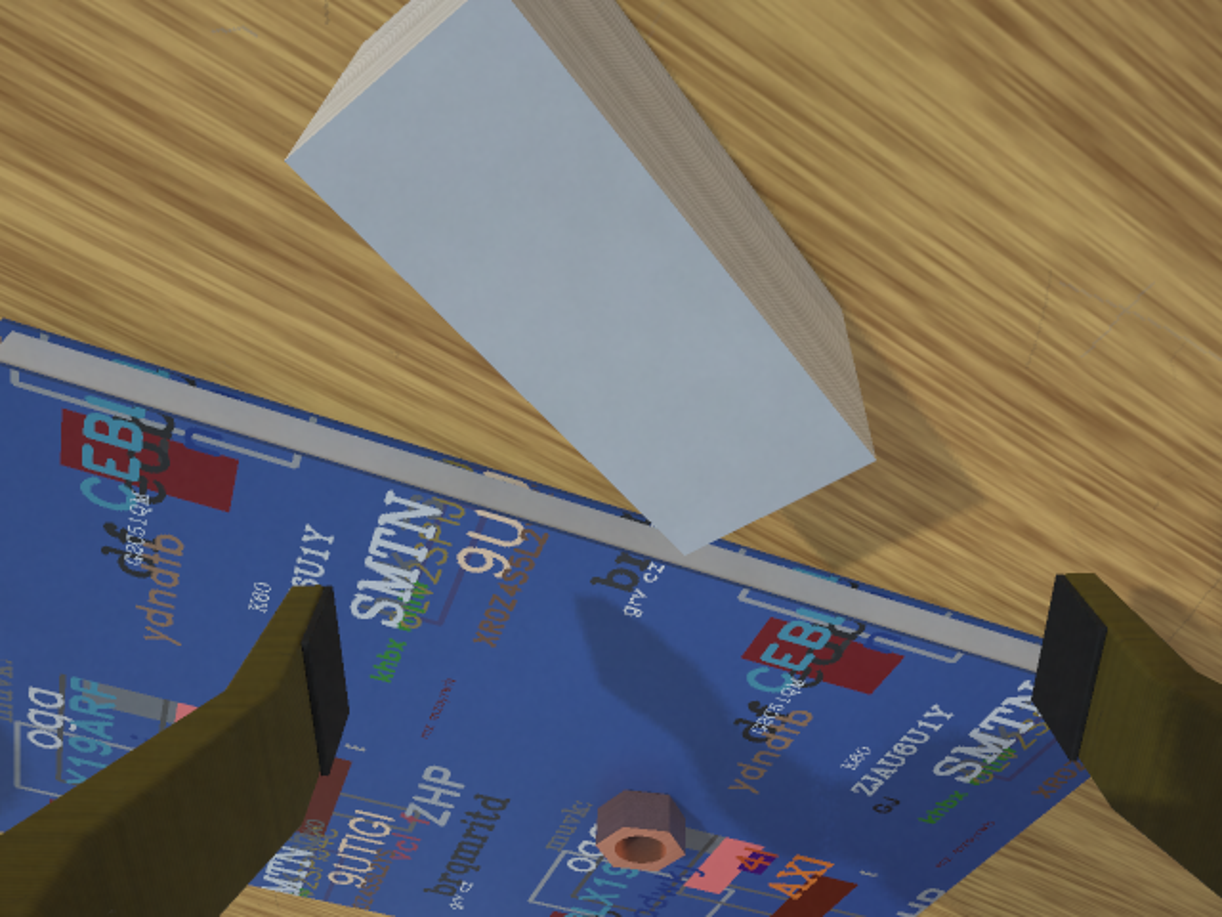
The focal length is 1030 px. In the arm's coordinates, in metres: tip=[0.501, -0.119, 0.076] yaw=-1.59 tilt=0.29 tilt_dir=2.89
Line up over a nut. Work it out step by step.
Nut: at (640, 820)
Where the gripper would land: (689, 411)
Error right in the picture ≈ -0.006 m
Error up in the picture ≈ -0.108 m
Picture right, in the arm's axes = (cos(yaw), sin(yaw)) = (cos(-1.59), sin(-1.59)) = (-0.019, -1.000)
Picture up, in the arm's axes = (-sin(yaw), cos(yaw)) = (1.000, -0.019)
Move = error right × picture right + error up × picture up = -0.006 × (-0.019, -1.000) + (-0.108) × (1.000, -0.019) = (-0.108, 0.008) m
Goal = tip + move = (0.501, -0.119) + (-0.108, 0.008) = (0.393, -0.111) m
Distance to move = √((-0.108)² + 0.008²) = 0.108 m
Lined up to begin with (within 0.02 m)? 0.108 ≥ 0.02, so no
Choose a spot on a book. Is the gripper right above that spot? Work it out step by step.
Book: at (491, 665)
Where the gripper would land: (689, 411)
Error right in the picture ≈ -0.040 m
Error up in the picture ≈ -0.062 m
Picture right, in the arm's axes = (cos(yaw), sin(yaw)) = (cos(-1.59), sin(-1.59)) = (-0.019, -1.000)
Picture up, in the arm's axes = (-sin(yaw), cos(yaw)) = (1.000, -0.019)
Move = error right × picture right + error up × picture up = -0.040 × (-0.019, -1.000) + (-0.062) × (1.000, -0.019) = (-0.061, 0.041) m
Goal = tip + move = (0.501, -0.119) + (-0.061, 0.041) = (0.440, -0.078) m
Distance to move = √((-0.061)² + 0.041²) = 0.073 m
Lined up (within 0.02 m)? 0.073 ≥ 0.02, so no
